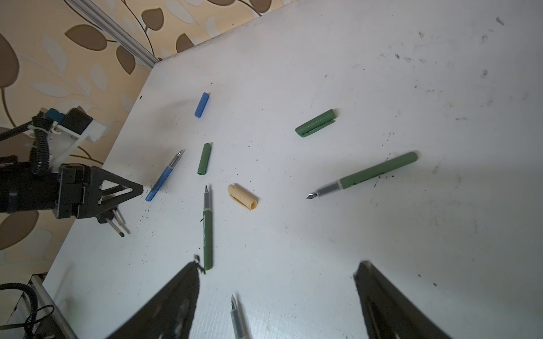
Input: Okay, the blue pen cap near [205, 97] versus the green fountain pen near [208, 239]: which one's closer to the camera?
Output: The green fountain pen is in front.
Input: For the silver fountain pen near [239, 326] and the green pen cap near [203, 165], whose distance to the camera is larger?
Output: The green pen cap is more distant.
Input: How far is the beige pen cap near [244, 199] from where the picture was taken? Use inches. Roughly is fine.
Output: 11 in or so.
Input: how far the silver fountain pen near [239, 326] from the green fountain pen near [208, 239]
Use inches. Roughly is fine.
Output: They're about 4 in apart.
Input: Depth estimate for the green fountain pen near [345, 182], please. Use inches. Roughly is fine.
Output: Estimated at 9 in.
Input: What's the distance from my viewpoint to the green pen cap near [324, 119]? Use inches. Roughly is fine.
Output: 10 in.
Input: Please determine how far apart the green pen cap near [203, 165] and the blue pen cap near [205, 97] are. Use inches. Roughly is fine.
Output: About 7 in apart.
